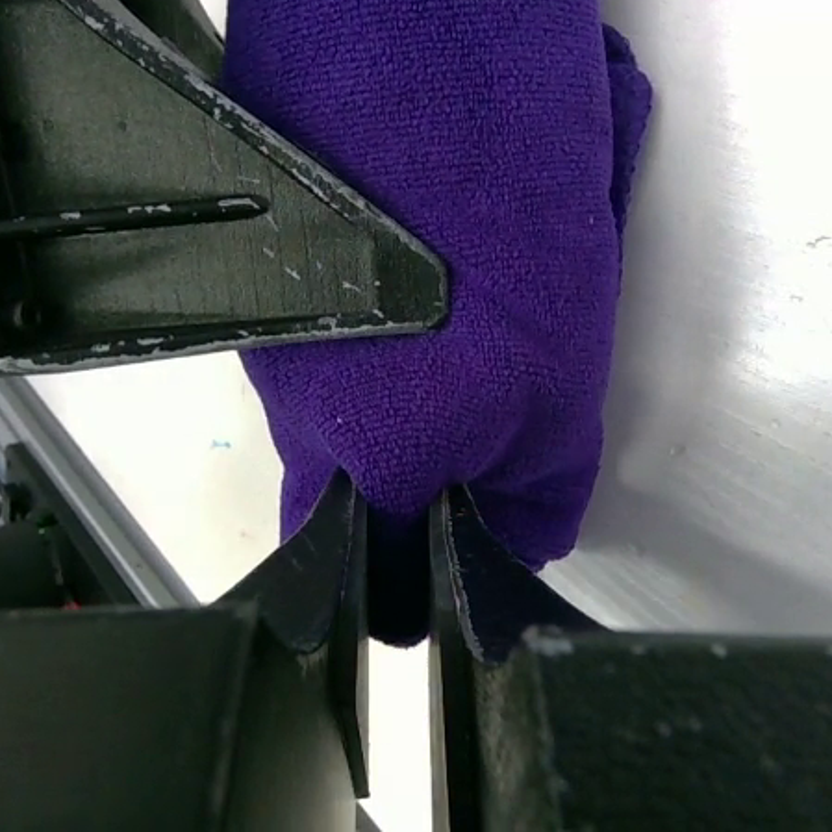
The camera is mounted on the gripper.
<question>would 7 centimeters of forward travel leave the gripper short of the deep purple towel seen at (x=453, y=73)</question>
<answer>no</answer>
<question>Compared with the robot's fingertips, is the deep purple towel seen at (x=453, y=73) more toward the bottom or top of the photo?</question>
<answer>top</answer>
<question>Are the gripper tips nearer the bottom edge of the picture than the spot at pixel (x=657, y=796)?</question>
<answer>no</answer>
